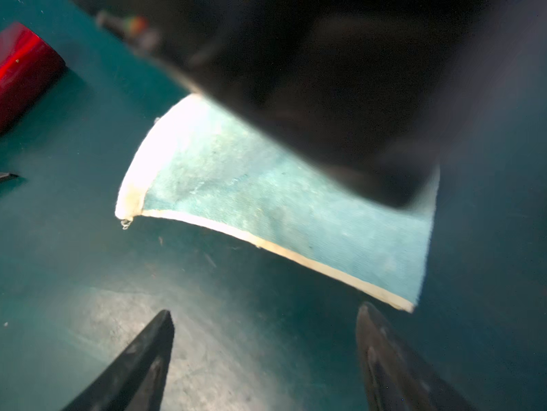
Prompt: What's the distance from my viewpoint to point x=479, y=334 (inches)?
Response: 7.3 inches.

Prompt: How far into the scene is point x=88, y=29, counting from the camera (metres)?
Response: 0.249 metres.

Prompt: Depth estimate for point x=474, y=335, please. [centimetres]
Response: 18.6 centimetres.

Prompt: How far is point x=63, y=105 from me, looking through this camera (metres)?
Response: 0.223 metres.

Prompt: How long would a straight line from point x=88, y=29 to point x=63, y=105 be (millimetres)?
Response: 102 millimetres.

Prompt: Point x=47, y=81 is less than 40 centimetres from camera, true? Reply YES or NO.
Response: YES.

